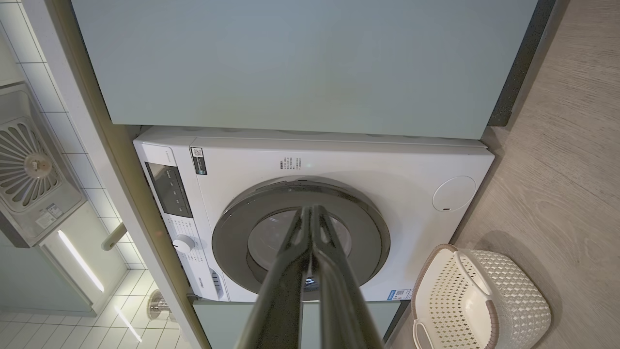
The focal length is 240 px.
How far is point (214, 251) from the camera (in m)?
0.652
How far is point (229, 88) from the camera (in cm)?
44.9
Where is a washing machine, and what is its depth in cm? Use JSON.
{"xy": [233, 177], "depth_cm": 54.4}
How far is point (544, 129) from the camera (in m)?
0.461
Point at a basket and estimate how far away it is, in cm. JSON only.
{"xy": [470, 316], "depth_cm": 63.1}
